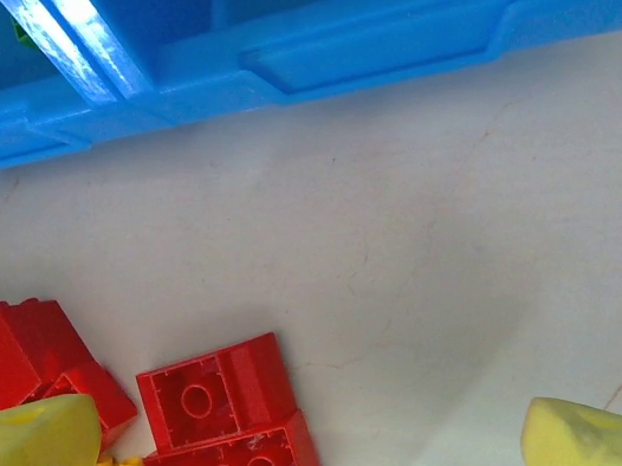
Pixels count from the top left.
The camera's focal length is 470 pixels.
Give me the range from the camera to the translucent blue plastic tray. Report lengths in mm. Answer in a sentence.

The camera sees the translucent blue plastic tray at a depth of 136 millimeters.

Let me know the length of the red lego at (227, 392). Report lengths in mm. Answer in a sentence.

The estimated length of the red lego at (227, 392) is 58 millimeters.

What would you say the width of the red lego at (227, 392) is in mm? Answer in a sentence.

The red lego at (227, 392) is approximately 31 millimeters in width.

